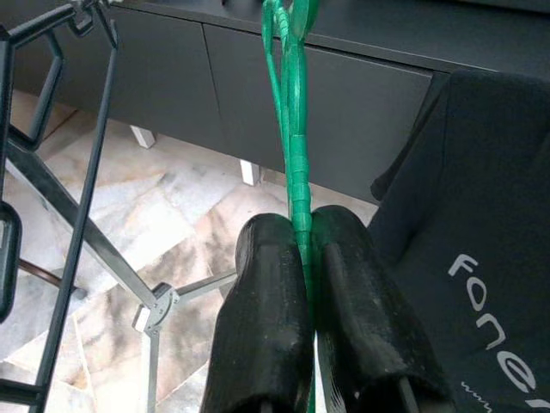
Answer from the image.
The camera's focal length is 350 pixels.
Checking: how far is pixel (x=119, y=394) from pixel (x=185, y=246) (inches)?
14.4
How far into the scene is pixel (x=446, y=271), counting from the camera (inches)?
13.1
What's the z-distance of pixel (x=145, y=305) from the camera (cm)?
51.2
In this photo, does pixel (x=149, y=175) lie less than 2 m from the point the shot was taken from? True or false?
true
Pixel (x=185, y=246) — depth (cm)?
93.6
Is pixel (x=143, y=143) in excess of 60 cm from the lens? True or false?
true
